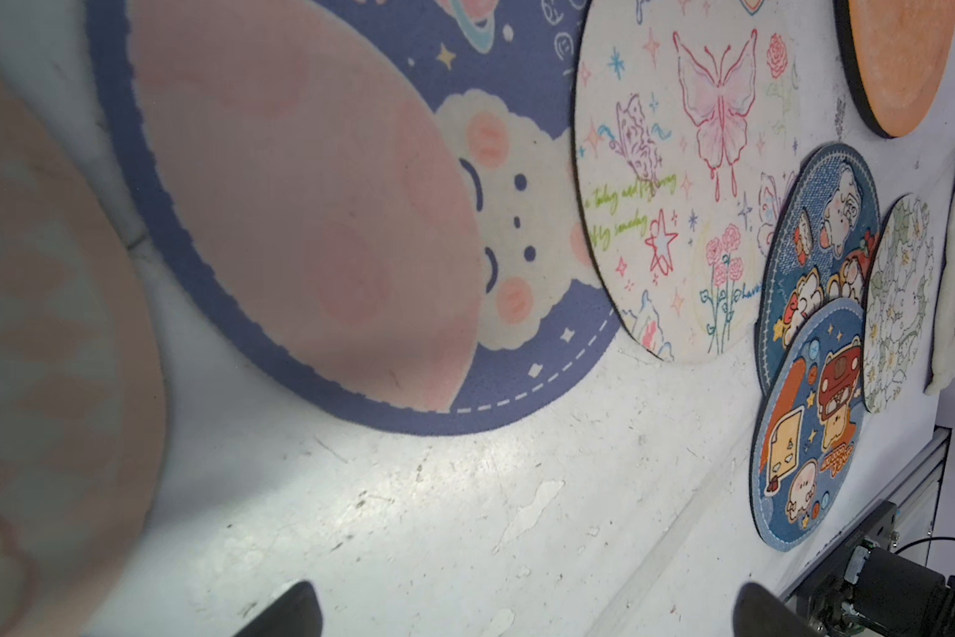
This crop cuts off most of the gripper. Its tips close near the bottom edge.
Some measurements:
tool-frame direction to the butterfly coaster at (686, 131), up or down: up
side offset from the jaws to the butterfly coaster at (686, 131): right 6.7 cm
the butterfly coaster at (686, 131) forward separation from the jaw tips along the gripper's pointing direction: 14.9 cm
